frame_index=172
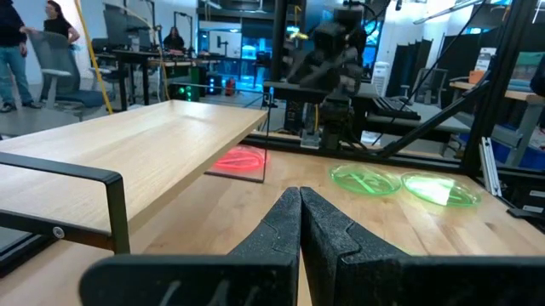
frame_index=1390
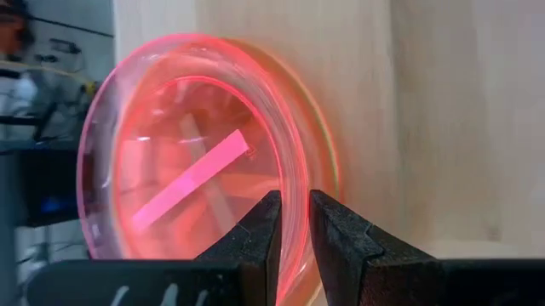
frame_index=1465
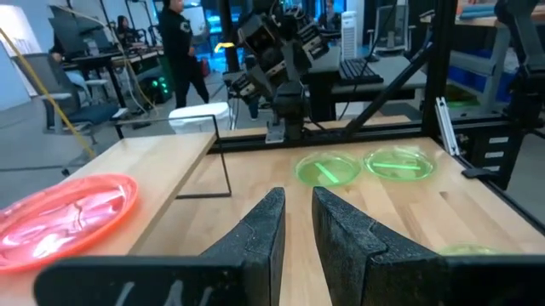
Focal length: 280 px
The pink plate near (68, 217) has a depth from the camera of 32 cm.
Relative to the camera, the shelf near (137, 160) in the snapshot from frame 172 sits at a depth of 25 cm.
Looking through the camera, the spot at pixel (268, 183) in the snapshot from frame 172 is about 57 cm away.
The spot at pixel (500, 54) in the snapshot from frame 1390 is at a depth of 20 cm.
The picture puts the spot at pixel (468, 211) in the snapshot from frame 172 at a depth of 52 cm.
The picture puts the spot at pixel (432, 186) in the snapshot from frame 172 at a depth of 62 cm.
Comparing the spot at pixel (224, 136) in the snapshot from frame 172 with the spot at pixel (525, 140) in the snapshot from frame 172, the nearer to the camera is the spot at pixel (224, 136) in the snapshot from frame 172.
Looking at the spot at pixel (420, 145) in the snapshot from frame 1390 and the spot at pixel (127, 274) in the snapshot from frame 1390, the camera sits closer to the spot at pixel (127, 274) in the snapshot from frame 1390.
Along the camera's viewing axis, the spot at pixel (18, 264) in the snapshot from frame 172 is 31 cm out.
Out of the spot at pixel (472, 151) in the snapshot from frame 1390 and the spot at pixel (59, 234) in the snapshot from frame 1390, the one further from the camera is the spot at pixel (59, 234) in the snapshot from frame 1390.
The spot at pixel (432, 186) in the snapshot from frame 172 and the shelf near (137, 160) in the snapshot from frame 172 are 61 cm apart.
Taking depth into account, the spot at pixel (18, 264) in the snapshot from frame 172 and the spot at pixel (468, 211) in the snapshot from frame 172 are 69 cm apart.
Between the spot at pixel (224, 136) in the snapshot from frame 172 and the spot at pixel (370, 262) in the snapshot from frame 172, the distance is 31 cm.
